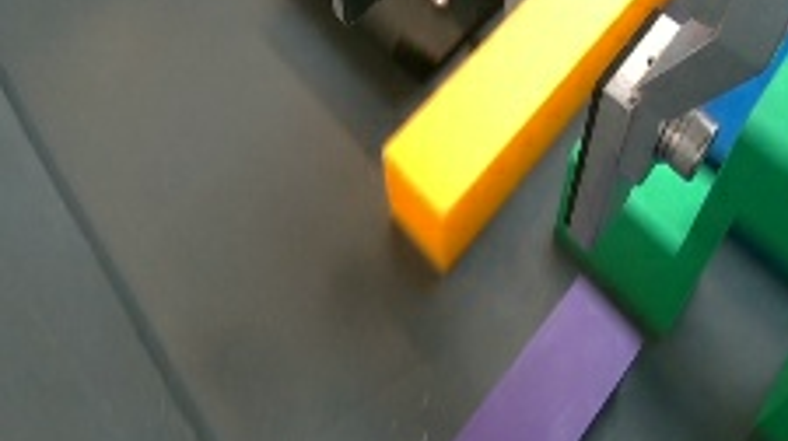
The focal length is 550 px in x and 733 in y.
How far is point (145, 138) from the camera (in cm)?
28.9
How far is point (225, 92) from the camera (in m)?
0.30
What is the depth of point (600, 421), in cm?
22.0
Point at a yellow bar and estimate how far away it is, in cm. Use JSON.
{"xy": [464, 152], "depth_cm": 23.2}
